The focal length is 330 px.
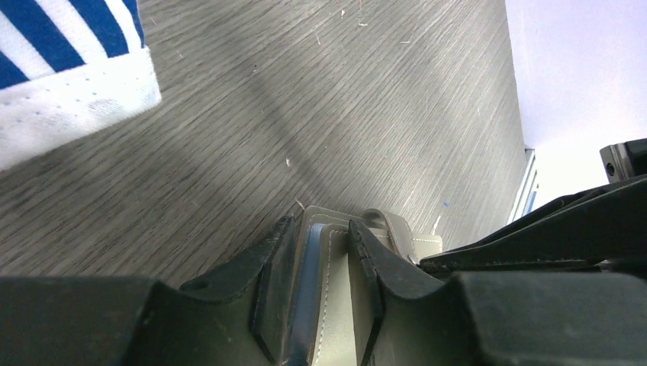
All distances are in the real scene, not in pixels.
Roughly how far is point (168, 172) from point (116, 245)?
28 mm

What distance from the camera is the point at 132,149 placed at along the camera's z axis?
103 millimetres

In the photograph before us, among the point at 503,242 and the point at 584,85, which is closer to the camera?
the point at 503,242

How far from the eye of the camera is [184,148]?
0.377 feet

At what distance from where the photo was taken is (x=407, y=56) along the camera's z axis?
0.222 meters

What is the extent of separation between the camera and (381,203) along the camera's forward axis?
0.687 ft

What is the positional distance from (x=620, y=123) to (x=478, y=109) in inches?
9.92

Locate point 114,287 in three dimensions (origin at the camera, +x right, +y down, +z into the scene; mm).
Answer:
(-21, 11, 33)

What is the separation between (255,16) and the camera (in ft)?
0.438

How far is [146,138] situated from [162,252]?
0.127 ft

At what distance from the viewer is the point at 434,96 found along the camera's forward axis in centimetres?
25.5

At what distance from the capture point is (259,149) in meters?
0.139

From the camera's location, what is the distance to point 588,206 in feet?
0.322

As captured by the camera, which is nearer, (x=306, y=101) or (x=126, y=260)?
(x=126, y=260)

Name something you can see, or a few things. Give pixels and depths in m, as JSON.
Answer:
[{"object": "holder", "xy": [329, 293], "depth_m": 0.149}]

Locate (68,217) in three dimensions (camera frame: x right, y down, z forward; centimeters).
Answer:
(-7.2, 0.9, 9.2)

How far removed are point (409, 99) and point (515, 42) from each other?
0.283 m

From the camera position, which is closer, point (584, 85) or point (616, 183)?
point (616, 183)
